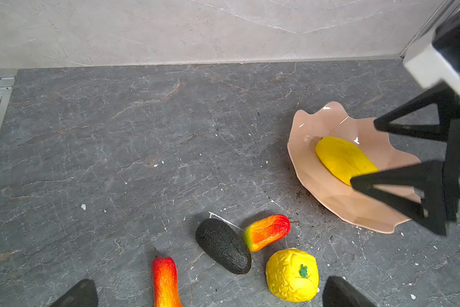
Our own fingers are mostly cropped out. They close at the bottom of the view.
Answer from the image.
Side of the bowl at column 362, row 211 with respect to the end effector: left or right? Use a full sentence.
Relative to the gripper, the bowl at column 362, row 211 is on the right.
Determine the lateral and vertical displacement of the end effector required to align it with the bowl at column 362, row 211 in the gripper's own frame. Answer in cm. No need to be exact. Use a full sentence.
The sideways and vertical offset from the gripper's axis to the bowl at column 362, row 211 is 27cm to the right and 17cm down.
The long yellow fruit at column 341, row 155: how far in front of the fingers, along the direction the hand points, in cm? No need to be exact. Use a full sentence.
The along-axis distance from the fingertips to the long yellow fruit at column 341, row 155 works out to 32cm.
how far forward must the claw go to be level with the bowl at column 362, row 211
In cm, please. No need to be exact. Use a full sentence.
Measured along the approach axis, the fingertips are short of the bowl at column 362, row 211 by 27cm.
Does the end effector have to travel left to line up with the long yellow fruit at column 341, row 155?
no
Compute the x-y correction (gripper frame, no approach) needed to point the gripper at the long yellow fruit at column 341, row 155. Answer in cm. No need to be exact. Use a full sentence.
To line the gripper up with the long yellow fruit at column 341, row 155 in its own frame, it should move 24cm to the right and 9cm down.
